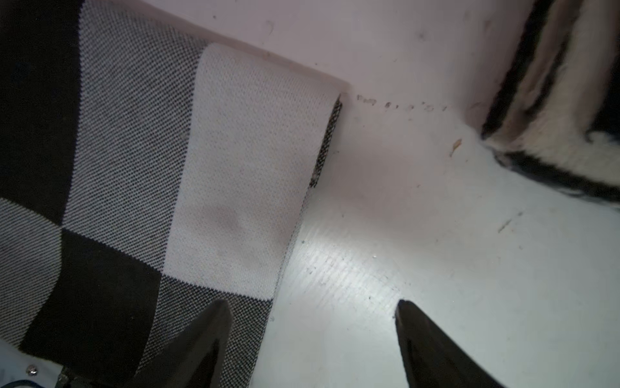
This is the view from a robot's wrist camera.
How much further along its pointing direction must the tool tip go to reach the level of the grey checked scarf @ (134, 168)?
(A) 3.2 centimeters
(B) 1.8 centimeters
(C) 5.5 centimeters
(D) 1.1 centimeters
C

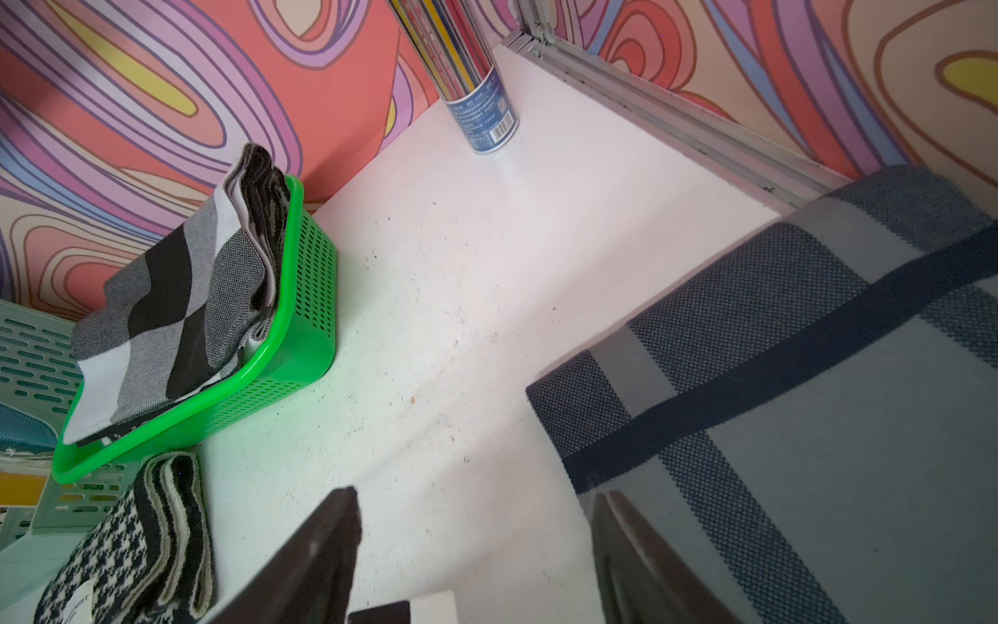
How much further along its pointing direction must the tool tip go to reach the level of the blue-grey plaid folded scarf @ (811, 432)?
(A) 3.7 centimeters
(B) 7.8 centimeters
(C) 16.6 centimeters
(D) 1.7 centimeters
B

